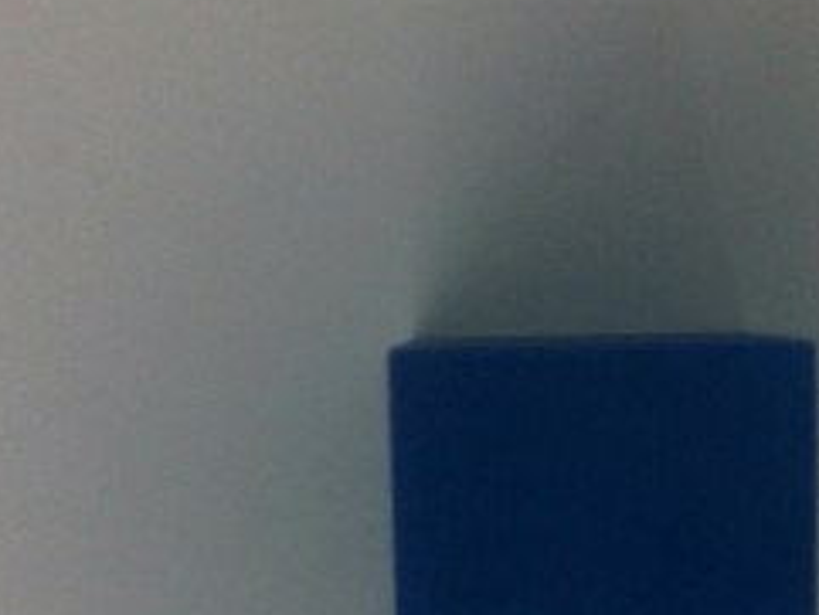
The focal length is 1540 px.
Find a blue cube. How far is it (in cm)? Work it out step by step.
Position in the image: (596, 453)
Endpoints: (395, 553), (813, 553)
Apparent size = 813 - 395 = 418 px
Physical size ≈ 5.0 cm
Distance = focal length * physical size / apparent size = 1540 * 5.0 / 418 = 18.4 cm
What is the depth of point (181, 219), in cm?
21.5
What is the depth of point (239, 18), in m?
0.21
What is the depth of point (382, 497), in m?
0.22
